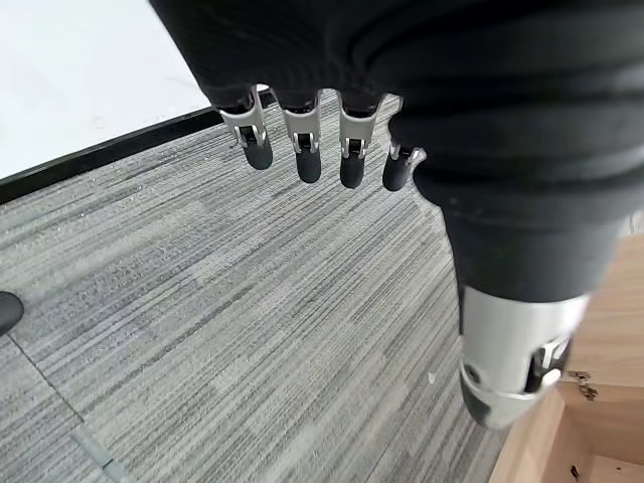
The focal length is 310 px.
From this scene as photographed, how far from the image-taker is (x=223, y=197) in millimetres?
634

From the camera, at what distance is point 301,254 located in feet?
2.294

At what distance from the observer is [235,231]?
2.077 feet

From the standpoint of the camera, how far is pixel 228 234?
0.624 meters

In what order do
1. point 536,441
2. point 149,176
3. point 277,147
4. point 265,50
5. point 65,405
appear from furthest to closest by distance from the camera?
point 536,441
point 277,147
point 149,176
point 65,405
point 265,50

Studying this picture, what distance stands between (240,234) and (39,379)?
1.219 ft

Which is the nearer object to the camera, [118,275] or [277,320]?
[118,275]

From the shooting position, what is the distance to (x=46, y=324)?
460mm

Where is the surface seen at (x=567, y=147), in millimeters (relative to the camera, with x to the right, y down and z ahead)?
(36, -17, 49)

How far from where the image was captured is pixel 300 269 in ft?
2.265

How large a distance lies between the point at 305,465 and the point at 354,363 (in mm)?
219

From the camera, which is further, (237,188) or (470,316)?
(237,188)

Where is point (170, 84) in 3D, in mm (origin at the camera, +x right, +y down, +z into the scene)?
(-284, -314, 568)

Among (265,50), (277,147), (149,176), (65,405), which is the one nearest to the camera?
(265,50)

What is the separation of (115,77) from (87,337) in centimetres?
41.5

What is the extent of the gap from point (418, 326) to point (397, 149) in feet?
2.540

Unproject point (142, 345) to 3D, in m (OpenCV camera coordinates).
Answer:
(-0.304, 0.141, 0.516)

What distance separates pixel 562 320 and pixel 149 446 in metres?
0.607

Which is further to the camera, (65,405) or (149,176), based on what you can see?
(149,176)

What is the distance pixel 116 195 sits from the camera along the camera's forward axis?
1.770 ft

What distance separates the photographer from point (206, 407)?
546 mm

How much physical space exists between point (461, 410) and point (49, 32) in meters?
1.169

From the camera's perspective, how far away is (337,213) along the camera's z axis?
774mm
